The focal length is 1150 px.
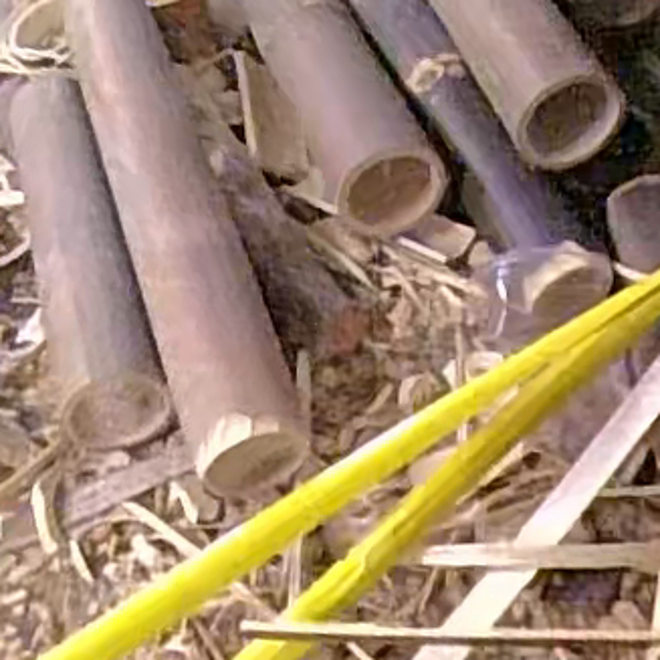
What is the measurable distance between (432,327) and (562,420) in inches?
4.60

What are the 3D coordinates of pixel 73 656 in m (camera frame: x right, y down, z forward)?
(-0.120, 0.150, 0.571)

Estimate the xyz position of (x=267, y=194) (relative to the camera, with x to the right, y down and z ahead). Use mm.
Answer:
(-43, -93, 784)

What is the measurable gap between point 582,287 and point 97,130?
1.092 feet

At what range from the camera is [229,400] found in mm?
621

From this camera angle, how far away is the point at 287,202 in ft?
2.594

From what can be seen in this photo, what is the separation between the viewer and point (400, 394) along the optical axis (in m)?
0.710

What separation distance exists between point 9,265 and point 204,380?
0.237 metres

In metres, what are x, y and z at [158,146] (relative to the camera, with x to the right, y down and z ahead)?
(-0.108, -0.116, 0.718)

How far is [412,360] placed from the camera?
724 millimetres

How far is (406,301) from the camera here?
29.60 inches

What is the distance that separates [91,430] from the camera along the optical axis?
0.693m

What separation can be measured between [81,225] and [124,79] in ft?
0.347

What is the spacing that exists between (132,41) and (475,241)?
28.1cm

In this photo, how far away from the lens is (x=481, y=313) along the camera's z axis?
2.394 feet

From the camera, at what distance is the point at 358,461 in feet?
1.972

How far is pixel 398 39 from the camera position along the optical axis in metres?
0.809
